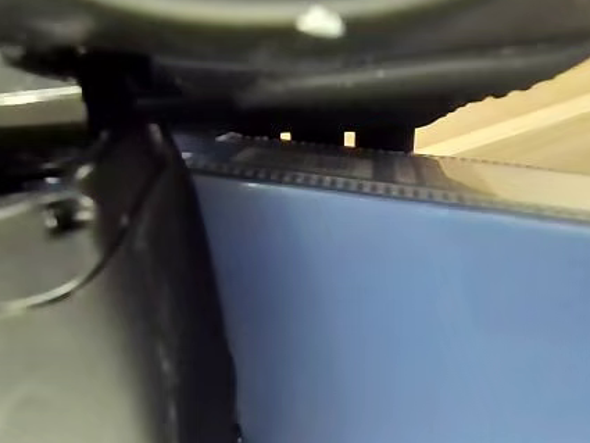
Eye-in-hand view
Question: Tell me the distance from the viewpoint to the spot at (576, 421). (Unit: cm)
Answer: 8.5

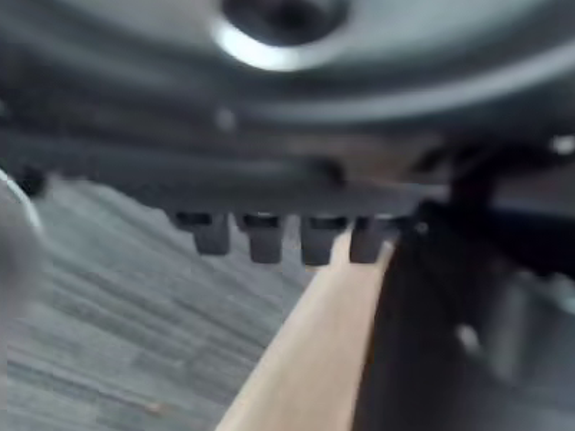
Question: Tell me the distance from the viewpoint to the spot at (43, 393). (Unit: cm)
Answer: 61.4

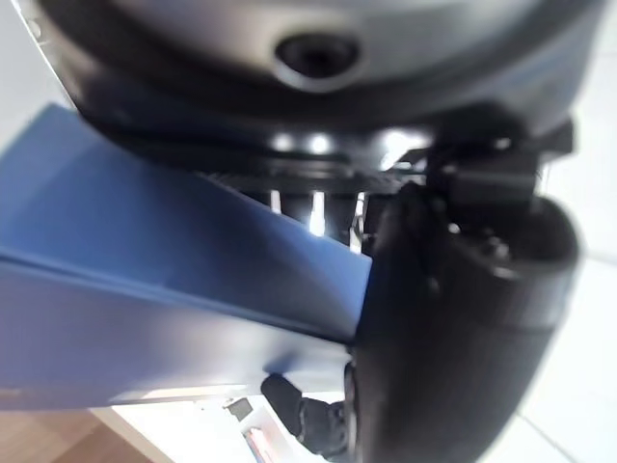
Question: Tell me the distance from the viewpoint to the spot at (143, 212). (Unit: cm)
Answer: 6.6

